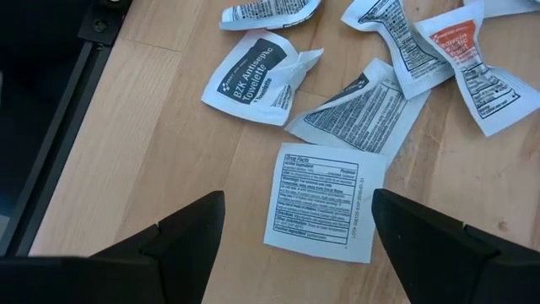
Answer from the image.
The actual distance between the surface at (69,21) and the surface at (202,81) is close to 10.8 cm.
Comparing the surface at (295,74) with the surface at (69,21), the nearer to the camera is the surface at (295,74).
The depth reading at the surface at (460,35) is 12.9 cm.
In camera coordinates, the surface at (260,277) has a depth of 12.7 cm.
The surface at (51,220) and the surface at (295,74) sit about 15.0 cm from each other.
